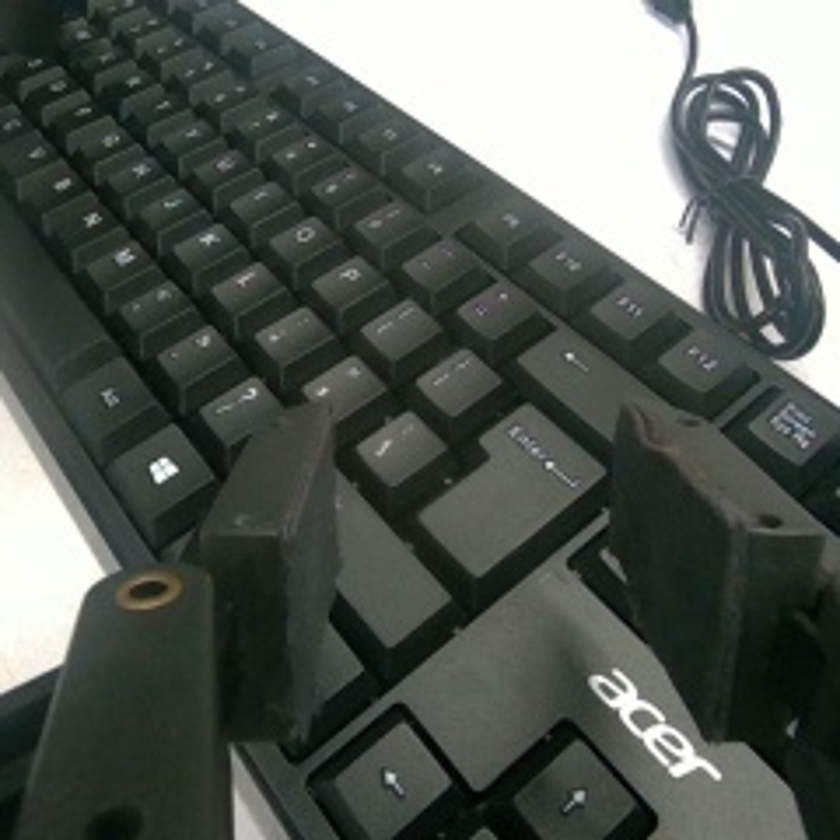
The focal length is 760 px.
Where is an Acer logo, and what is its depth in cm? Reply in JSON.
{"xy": [642, 719], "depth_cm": 11.9}
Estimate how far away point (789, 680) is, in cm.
7.3
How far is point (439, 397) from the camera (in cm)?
15.4
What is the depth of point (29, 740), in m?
0.065
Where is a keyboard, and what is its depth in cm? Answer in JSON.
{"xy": [225, 246], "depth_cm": 18.5}
